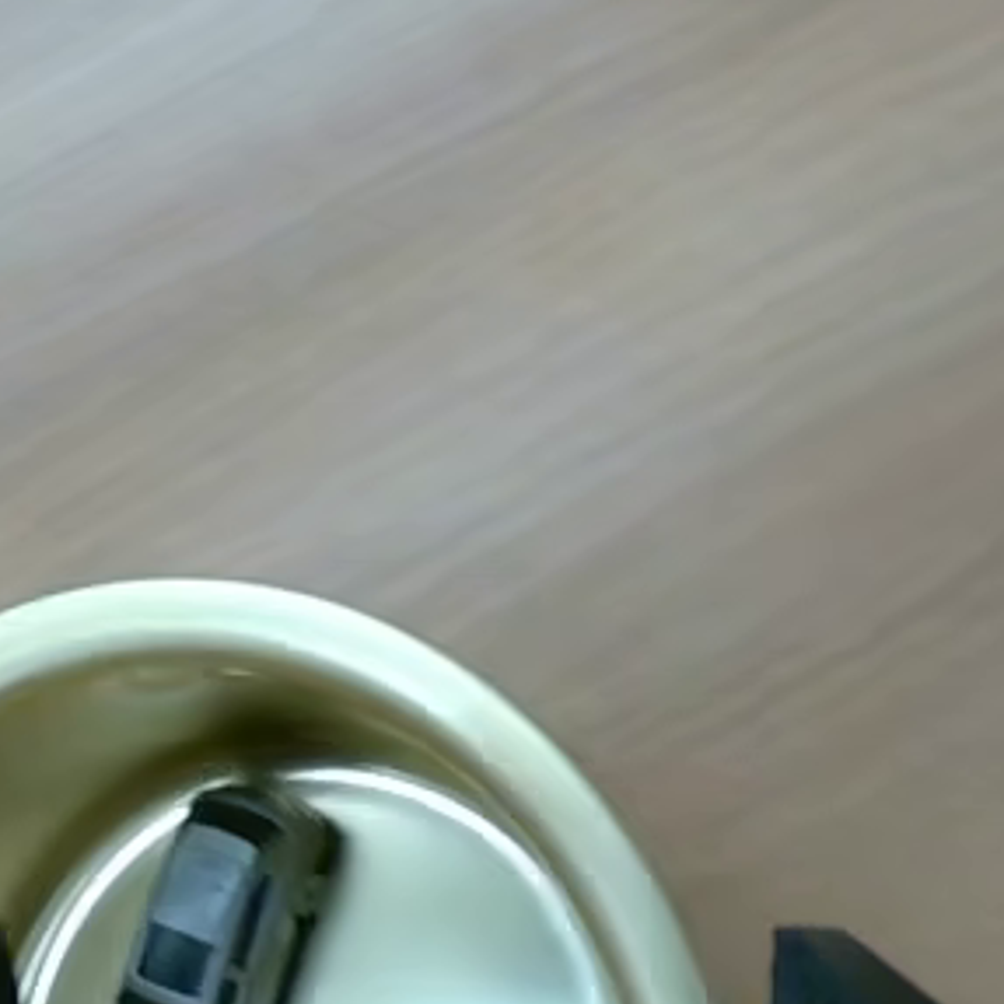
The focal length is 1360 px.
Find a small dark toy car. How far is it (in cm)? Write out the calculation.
Location: (239, 890)
Opposite edges: (135, 947), (285, 994)
Size in pixels = sqrt((285 - 135)^2 + (994 - 947)^2) = 157 px
Physical size ≈ 2.9 cm
Depth = focal length * physical size / size in pixels = 1360 * 2.9 / 157 = 25.1 cm
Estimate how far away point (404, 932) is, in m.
0.247
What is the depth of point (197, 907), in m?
0.232
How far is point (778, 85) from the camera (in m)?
0.263
